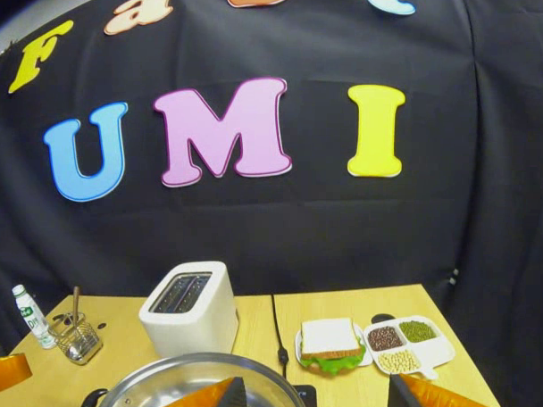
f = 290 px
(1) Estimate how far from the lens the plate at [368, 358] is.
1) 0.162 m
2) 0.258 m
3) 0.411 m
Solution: 3
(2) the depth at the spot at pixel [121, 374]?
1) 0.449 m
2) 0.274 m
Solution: 1
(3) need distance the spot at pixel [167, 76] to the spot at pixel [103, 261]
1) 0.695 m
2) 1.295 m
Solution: 1
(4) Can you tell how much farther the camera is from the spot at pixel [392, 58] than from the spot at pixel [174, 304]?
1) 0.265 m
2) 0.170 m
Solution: 1
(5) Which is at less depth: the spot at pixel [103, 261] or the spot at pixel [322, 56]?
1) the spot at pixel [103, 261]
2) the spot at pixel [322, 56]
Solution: 2
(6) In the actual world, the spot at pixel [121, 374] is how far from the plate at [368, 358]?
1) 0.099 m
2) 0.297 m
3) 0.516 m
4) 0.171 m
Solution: 3
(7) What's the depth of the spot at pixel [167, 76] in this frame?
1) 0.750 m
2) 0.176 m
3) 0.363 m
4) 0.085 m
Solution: 1
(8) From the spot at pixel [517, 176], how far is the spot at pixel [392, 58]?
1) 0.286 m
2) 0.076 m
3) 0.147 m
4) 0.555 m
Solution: 4
